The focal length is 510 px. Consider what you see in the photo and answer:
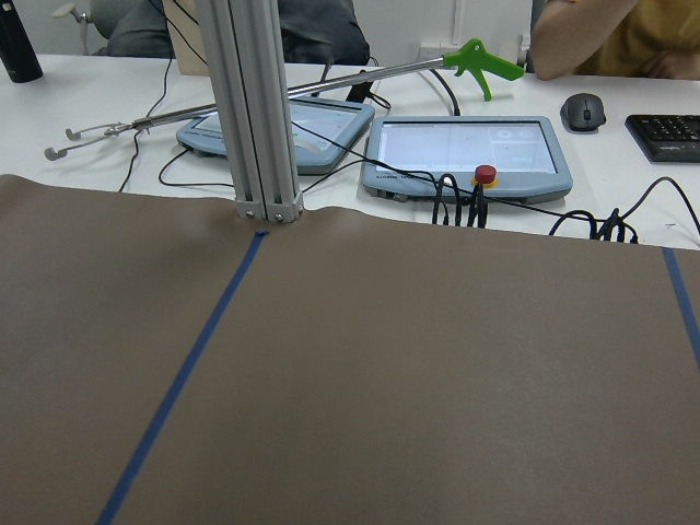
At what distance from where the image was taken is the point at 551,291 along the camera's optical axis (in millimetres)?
454

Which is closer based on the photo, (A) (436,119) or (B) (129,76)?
(A) (436,119)

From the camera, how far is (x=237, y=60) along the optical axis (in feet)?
1.423

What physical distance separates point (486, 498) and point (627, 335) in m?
0.191

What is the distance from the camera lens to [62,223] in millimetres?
562

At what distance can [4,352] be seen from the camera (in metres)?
0.428

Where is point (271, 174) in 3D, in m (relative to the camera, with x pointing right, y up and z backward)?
(-0.080, 0.086, -0.506)

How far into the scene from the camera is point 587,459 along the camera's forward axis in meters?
0.339

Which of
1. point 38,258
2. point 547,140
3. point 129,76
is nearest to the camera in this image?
point 38,258

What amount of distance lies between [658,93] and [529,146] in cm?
39.0

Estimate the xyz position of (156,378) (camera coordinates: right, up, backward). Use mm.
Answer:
(-155, -94, -402)

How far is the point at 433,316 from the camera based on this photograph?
0.439m

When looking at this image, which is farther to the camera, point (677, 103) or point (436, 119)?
point (677, 103)

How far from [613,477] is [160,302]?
386 millimetres

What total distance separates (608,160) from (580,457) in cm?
60.2

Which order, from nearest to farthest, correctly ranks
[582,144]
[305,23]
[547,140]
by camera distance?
1. [547,140]
2. [582,144]
3. [305,23]

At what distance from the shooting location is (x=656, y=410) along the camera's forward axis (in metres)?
0.363

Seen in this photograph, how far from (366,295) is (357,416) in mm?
122

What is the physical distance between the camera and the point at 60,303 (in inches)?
18.47

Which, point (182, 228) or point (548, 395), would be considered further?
point (182, 228)

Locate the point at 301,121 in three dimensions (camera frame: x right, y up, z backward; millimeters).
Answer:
(-86, 240, -874)

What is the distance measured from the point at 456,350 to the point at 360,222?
18.6 cm

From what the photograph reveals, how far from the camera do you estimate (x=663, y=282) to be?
456 mm
